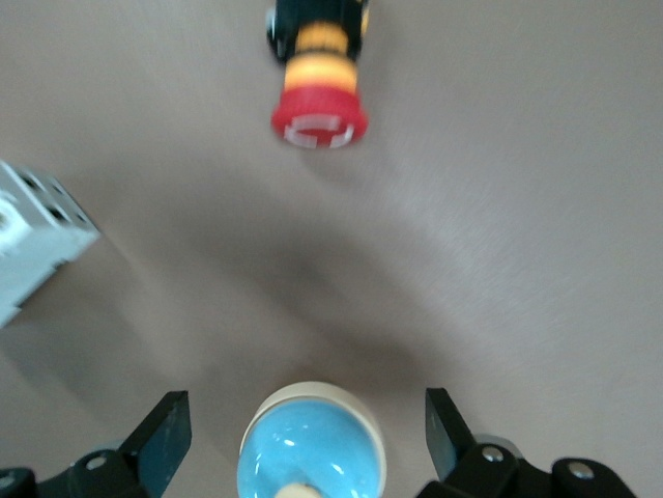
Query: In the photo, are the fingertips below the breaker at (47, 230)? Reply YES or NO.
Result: YES.
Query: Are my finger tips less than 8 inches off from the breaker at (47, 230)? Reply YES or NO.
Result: YES.
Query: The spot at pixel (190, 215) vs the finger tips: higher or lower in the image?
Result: Higher.
